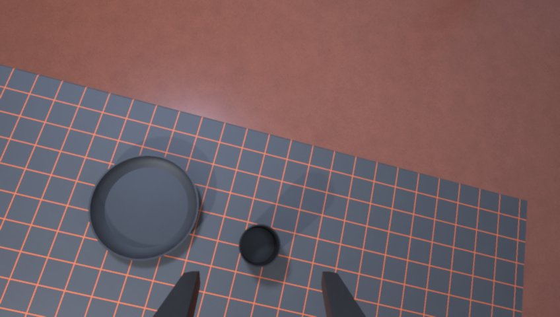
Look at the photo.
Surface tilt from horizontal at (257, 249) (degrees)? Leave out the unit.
0
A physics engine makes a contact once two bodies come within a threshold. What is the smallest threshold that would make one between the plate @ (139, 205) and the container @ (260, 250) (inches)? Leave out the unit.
2.4
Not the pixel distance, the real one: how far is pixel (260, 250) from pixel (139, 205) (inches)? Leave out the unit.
6.8
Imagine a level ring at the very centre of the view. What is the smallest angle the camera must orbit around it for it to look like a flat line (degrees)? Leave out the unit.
75
